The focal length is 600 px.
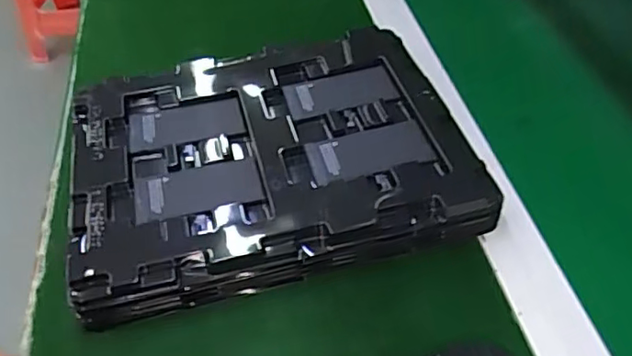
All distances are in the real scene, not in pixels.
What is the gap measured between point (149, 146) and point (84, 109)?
0.221 ft

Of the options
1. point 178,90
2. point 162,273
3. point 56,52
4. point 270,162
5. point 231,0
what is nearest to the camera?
point 162,273

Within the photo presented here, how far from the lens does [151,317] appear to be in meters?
0.374

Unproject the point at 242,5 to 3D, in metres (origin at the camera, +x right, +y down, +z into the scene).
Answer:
(-0.087, -0.203, 0.708)

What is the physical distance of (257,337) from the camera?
366 mm

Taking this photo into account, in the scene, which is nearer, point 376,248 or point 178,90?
point 376,248

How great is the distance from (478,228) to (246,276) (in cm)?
15.6

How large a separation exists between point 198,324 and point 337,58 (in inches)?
10.52

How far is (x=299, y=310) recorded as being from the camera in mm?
378

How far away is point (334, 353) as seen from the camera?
0.355m

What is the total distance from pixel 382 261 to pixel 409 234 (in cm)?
2.5

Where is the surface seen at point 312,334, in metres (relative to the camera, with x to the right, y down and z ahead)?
(-0.002, 0.096, 0.366)

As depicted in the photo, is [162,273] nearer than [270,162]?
Yes

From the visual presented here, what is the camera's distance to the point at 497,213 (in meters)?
0.400

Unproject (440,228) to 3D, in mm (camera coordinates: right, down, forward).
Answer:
(81, 32, 389)

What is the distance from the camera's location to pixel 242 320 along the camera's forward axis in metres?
0.373

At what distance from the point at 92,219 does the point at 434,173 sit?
0.230m

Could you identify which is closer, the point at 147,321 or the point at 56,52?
the point at 147,321

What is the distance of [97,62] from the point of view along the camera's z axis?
0.754 meters

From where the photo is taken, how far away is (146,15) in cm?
69.5

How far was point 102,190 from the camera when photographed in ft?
1.342

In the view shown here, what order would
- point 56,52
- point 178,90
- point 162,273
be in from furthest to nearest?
point 56,52
point 178,90
point 162,273
